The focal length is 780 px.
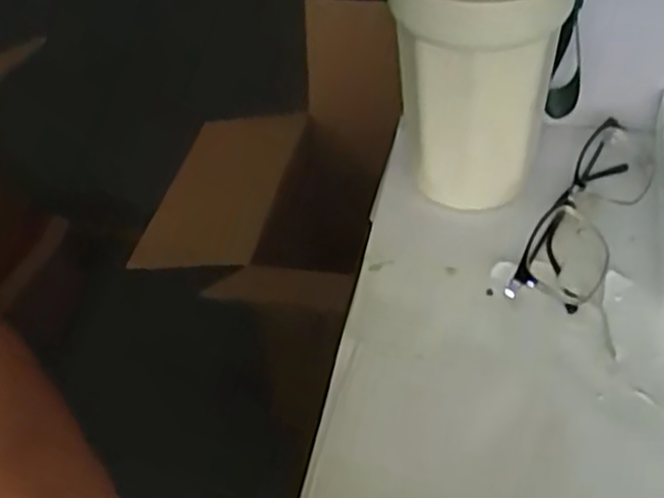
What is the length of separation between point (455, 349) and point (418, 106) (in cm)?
14.8

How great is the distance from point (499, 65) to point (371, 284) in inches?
4.99

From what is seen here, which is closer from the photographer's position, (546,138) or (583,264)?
(583,264)

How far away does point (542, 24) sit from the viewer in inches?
13.76

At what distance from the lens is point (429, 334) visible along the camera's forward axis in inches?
14.34

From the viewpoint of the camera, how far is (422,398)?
34.9 cm

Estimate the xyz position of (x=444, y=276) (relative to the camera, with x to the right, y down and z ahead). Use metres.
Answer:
(0.058, 0.014, 0.401)

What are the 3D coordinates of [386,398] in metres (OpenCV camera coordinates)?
(0.025, 0.067, 0.350)

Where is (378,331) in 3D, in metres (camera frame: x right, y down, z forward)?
(0.022, 0.039, 0.370)

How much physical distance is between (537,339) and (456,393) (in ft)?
0.162

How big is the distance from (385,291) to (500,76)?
0.121m

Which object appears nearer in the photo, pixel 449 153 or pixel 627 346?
pixel 627 346

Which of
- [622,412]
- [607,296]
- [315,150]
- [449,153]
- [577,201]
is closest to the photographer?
[622,412]

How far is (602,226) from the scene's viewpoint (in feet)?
1.350

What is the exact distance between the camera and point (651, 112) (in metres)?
0.469

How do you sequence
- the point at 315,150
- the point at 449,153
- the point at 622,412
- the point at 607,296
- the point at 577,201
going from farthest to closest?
the point at 315,150 > the point at 449,153 > the point at 577,201 > the point at 607,296 > the point at 622,412

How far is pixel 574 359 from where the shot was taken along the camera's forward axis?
355mm

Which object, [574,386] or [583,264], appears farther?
[583,264]

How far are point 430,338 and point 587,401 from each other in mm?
75

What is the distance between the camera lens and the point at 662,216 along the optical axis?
39.8cm

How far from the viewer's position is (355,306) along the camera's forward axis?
38.3cm

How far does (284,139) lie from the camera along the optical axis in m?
1.063

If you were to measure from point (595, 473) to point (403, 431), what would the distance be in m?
0.082
